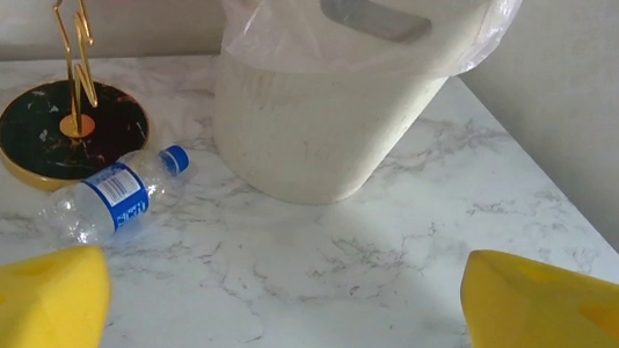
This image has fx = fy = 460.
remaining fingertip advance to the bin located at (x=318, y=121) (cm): 31.6
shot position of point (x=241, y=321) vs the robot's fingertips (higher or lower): lower
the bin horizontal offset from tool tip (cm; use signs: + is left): -2.9
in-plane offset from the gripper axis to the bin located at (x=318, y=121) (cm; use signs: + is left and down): (-2.9, 13.4)
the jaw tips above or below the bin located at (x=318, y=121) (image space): below
